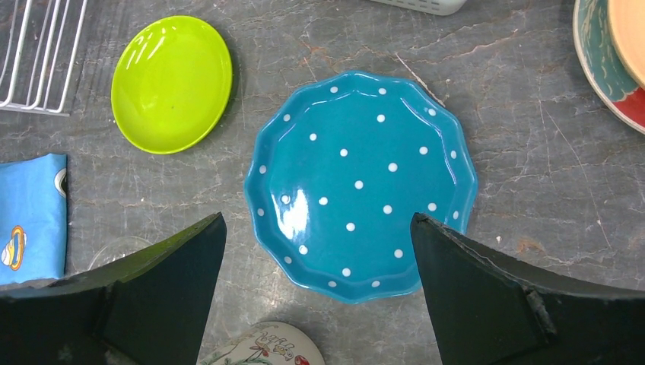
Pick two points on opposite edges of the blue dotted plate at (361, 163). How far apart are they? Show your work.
Real span: about 19.1 cm
Edge pixels: (286, 273), (431, 99)
Apparent span = sqrt((431 - 286)^2 + (273 - 99)^2) = 226 px
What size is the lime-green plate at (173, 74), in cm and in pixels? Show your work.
Real span: about 14.9 cm
Edge pixels: (136, 146), (206, 23)
Apparent span = sqrt((206 - 136)^2 + (146 - 23)^2) = 142 px
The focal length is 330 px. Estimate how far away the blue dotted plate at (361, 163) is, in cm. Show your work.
Depth = focal length * real span / apparent span = 330 * 19.1 / 226 = 27.9 cm
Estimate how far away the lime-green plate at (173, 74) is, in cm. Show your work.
Depth = focal length * real span / apparent span = 330 * 14.9 / 142 = 34.6 cm
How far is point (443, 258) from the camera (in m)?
0.111
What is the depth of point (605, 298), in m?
0.048
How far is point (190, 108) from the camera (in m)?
0.351
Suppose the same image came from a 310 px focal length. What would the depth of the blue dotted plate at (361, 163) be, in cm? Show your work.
Depth = focal length * real span / apparent span = 310 * 19.1 / 226 = 26.2 cm
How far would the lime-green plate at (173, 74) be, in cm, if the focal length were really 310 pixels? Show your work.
Depth = focal length * real span / apparent span = 310 * 14.9 / 142 = 32.5 cm
